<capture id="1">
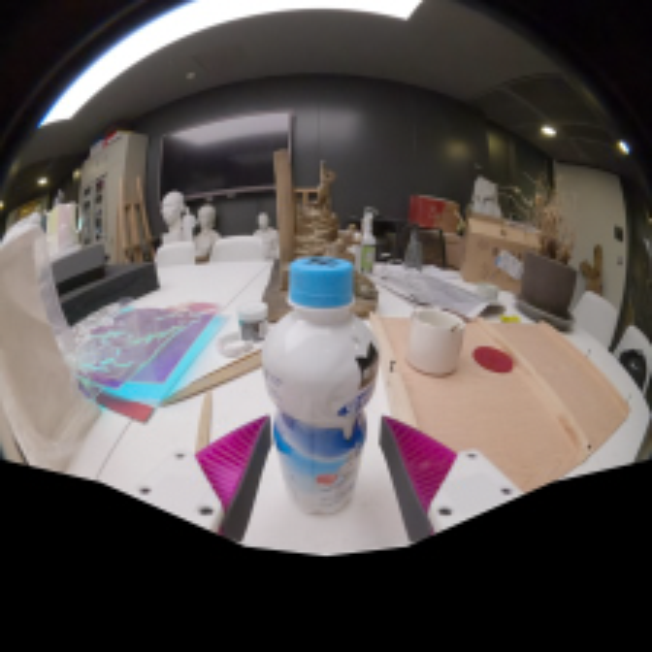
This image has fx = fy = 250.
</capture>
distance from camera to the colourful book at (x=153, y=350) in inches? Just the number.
13.8
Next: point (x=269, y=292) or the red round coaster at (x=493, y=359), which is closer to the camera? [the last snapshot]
red round coaster at (x=493, y=359)
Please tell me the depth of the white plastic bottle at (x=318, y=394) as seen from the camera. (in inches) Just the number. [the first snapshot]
3.9
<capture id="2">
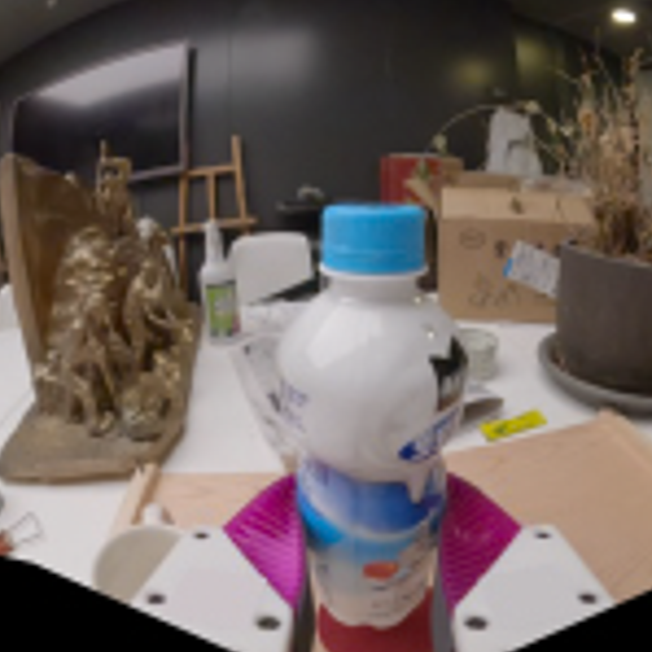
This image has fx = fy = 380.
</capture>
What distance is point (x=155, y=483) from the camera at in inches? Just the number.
13.9
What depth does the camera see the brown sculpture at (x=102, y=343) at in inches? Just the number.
15.8
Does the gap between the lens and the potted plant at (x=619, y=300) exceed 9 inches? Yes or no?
Yes
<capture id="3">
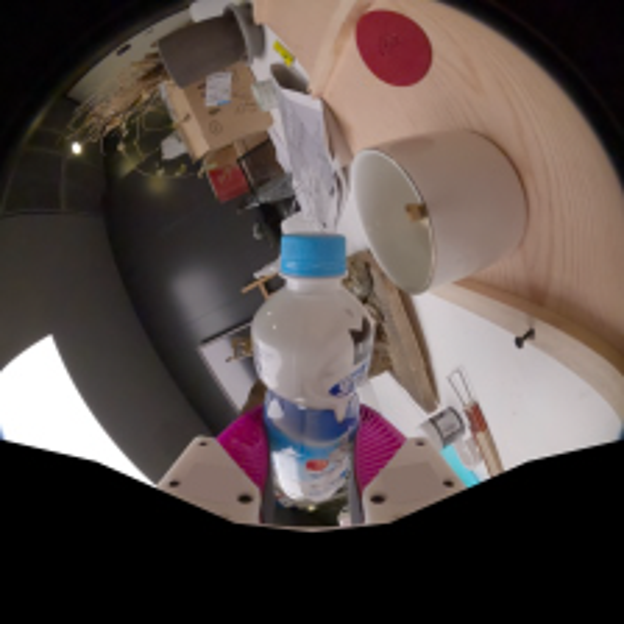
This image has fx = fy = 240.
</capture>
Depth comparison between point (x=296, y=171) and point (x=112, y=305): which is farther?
point (x=112, y=305)
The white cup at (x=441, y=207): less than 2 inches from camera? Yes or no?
No
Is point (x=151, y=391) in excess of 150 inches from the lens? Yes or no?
No
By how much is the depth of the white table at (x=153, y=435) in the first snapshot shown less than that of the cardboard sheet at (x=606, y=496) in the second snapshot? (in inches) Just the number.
1.4
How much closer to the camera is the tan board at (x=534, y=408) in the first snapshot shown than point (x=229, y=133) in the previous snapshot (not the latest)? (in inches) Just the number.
71.2
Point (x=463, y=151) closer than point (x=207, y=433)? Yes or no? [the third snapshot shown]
Yes
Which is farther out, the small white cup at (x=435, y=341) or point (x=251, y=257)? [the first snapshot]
point (x=251, y=257)
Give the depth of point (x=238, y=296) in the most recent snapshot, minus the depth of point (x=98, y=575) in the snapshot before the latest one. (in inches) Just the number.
86.8
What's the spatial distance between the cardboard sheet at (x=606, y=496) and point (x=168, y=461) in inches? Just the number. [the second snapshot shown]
18.5
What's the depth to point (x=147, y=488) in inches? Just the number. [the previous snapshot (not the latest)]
13.1
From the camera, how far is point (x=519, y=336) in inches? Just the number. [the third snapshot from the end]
19.7
